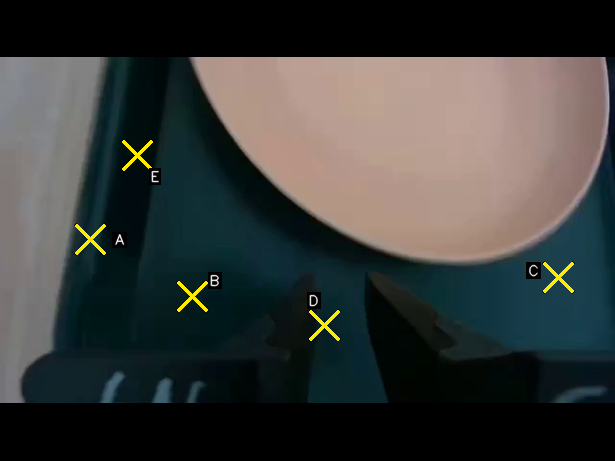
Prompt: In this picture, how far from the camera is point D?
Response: 14.8 centimetres

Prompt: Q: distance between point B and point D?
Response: 6.2 centimetres

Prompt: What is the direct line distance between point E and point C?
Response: 24.4 centimetres

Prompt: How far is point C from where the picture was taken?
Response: 19.1 centimetres

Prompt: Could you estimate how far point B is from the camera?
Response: 13.5 centimetres

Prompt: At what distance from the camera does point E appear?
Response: 13.3 centimetres

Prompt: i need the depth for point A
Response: 11.6 centimetres

